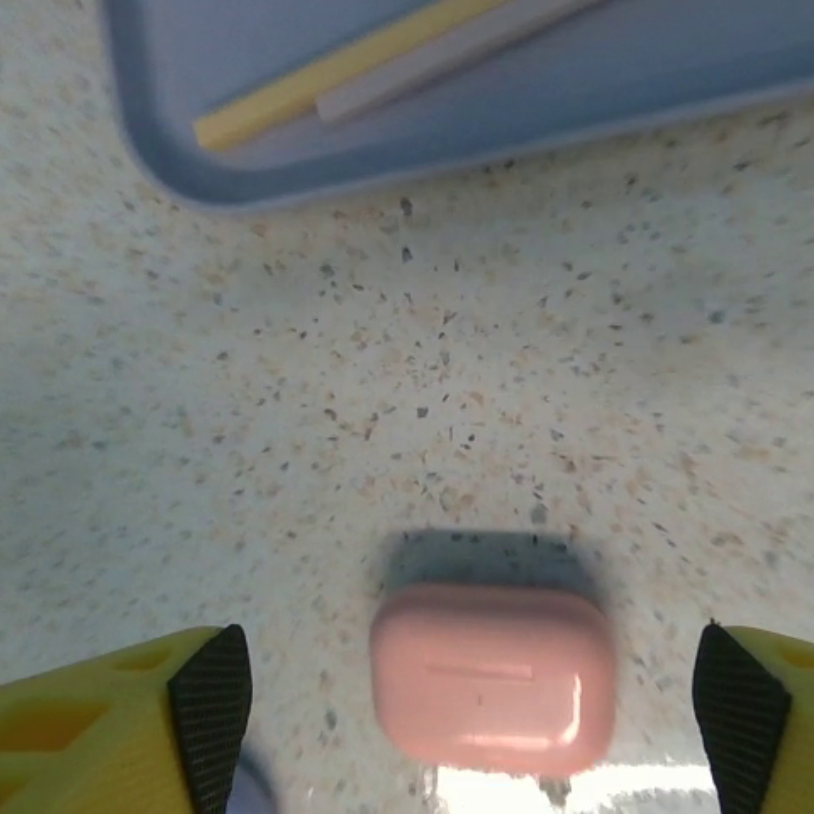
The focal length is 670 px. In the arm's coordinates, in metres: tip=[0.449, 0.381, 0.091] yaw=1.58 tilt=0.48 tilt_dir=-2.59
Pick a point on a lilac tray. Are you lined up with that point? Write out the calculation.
Lilac tray: pixel (679, 87)
Going straight down, the gripper lands at: (546, 537)
Offset right in the image ~ 0.031 m
Offset up in the image ~ 0.104 m
Image right, in the arm's axes = (cos(yaw), sin(yaw)) = (cos(1.58), sin(1.58)) = (-0.009, 1.000)
Image up, in the arm's axes = (-sin(yaw), cos(yaw)) = (-1.000, -0.009)
Move = offset right * image right + offset up * image up = 0.031 * (-0.009, 1.000) + 0.104 * (-1.000, -0.009) = (-0.104, 0.030) m
Goal = tip + move = (0.449, 0.381) + (-0.104, 0.030) = (0.345, 0.411) m
Length of the move = sqrt((-0.104)**2 + 0.030**2) = 0.108 m
Lined up (within 0.02 m)? 0.108 >= 0.02, so no
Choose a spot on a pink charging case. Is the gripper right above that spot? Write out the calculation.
Pink charging case: pixel (492, 677)
Going straight down, the gripper lands at: (546, 537)
Offset right in the image ~ -0.009 m
Offset up in the image ~ -0.029 m
Image right, in the arm's axes = (cos(yaw), sin(yaw)) = (cos(1.58), sin(1.58)) = (-0.009, 1.000)
Image up, in the arm's axes = (-sin(yaw), cos(yaw)) = (-1.000, -0.009)
Move = offset right * image right + offset up * image up = -0.009 * (-0.009, 1.000) + (-0.029) * (-1.000, -0.009) = (0.029, -0.009) m
Goal = tip + move = (0.449, 0.381) + (0.029, -0.009) = (0.478, 0.372) m
Length of the move = sqrt(0.029**2 + (-0.009)**2) = 0.030 m
Lined up (within 0.02 m)? 0.030 >= 0.02, so no
